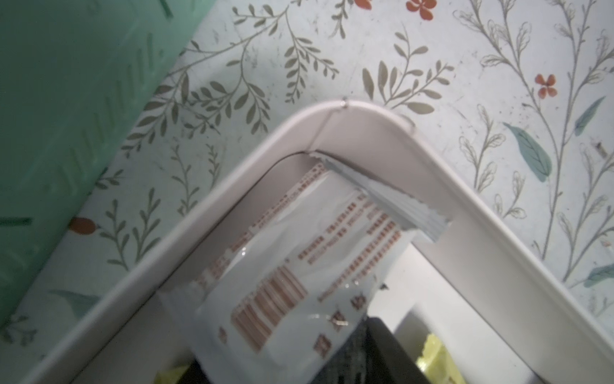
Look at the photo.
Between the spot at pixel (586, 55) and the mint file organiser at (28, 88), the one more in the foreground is the mint file organiser at (28, 88).
